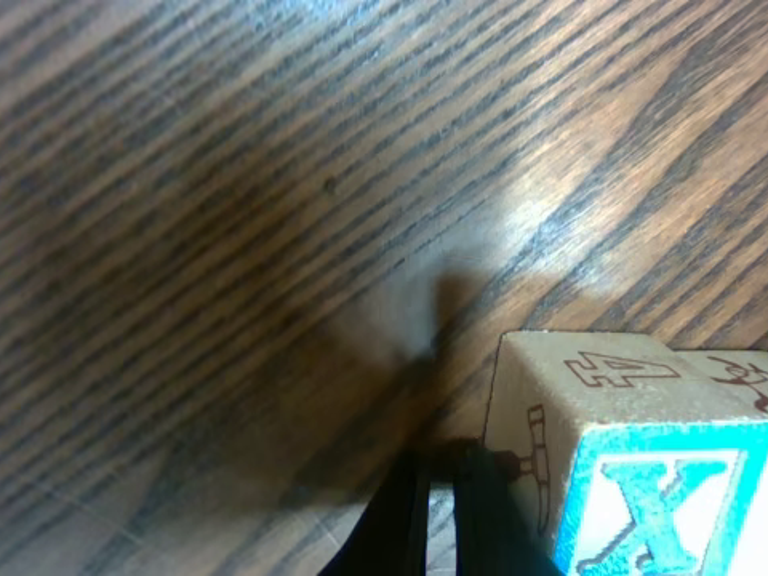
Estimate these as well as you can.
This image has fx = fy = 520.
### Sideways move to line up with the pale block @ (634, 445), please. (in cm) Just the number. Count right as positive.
3

